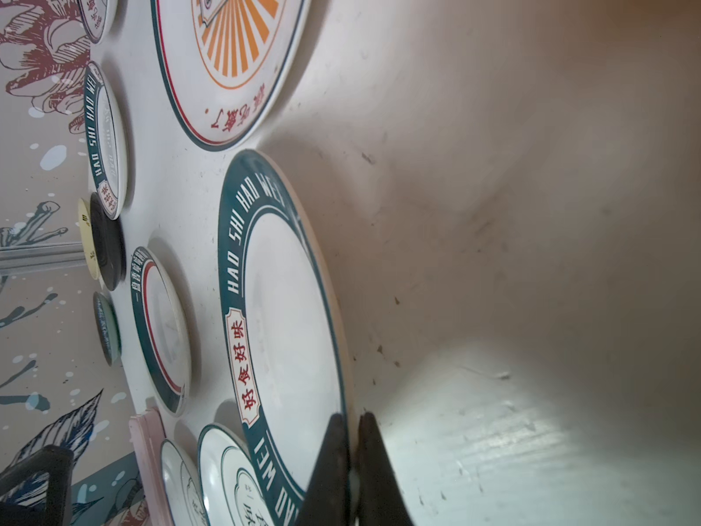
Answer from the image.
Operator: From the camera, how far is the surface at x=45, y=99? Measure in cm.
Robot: 47.1
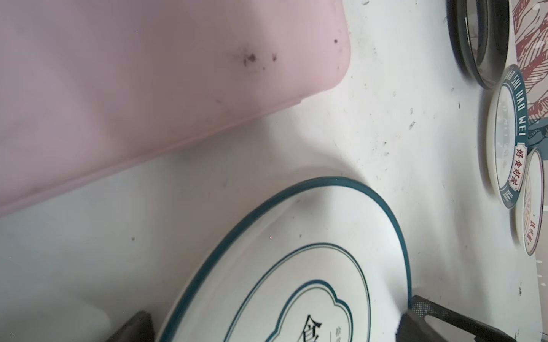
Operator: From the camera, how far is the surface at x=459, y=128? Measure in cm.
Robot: 28.3
